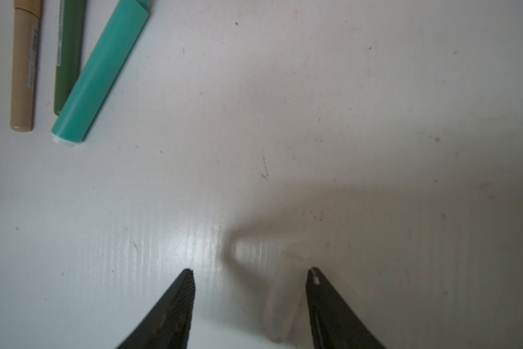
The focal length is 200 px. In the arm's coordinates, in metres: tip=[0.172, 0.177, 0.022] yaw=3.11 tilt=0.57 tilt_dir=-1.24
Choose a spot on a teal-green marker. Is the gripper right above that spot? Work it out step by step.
Teal-green marker: pixel (129, 16)
Spot straight below the gripper: (256, 266)
Gap right in the picture: about -0.073 m
Gap up in the picture: about 0.136 m
Picture right, in the arm's axes = (cos(yaw), sin(yaw)) = (cos(3.11), sin(3.11)) = (-1.000, 0.032)
Picture up, in the arm's axes = (-sin(yaw), cos(yaw)) = (-0.032, -1.000)
Move = gap right * picture right + gap up * picture up = -0.073 * (-1.000, 0.032) + 0.136 * (-0.032, -1.000) = (0.069, -0.138) m
Goal = tip + move = (0.172, 0.177) + (0.069, -0.138) = (0.241, 0.039) m
Length of the move = sqrt(0.069^2 + (-0.138)^2) = 0.154 m
Lined up (within 0.02 m)? 0.154 >= 0.02, so no
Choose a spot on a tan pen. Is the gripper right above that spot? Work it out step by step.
Tan pen: pixel (23, 63)
Spot straight below the gripper: (256, 266)
Gap right in the picture: about -0.167 m
Gap up in the picture: about 0.122 m
Picture right, in the arm's axes = (cos(yaw), sin(yaw)) = (cos(3.11), sin(3.11)) = (-1.000, 0.032)
Picture up, in the arm's axes = (-sin(yaw), cos(yaw)) = (-0.032, -1.000)
Move = gap right * picture right + gap up * picture up = -0.167 * (-1.000, 0.032) + 0.122 * (-0.032, -1.000) = (0.163, -0.127) m
Goal = tip + move = (0.172, 0.177) + (0.163, -0.127) = (0.335, 0.050) m
Length of the move = sqrt(0.163^2 + (-0.127)^2) = 0.207 m
Lined up (within 0.02 m)? 0.207 >= 0.02, so no
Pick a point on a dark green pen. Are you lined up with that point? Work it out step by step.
Dark green pen: pixel (69, 70)
Spot straight below the gripper: (256, 266)
Gap right in the picture: about -0.125 m
Gap up in the picture: about 0.112 m
Picture right, in the arm's axes = (cos(yaw), sin(yaw)) = (cos(3.11), sin(3.11)) = (-1.000, 0.032)
Picture up, in the arm's axes = (-sin(yaw), cos(yaw)) = (-0.032, -1.000)
Move = gap right * picture right + gap up * picture up = -0.125 * (-1.000, 0.032) + 0.112 * (-0.032, -1.000) = (0.121, -0.116) m
Goal = tip + move = (0.172, 0.177) + (0.121, -0.116) = (0.293, 0.061) m
Length of the move = sqrt(0.121^2 + (-0.116)^2) = 0.168 m
Lined up (within 0.02 m)? 0.168 >= 0.02, so no
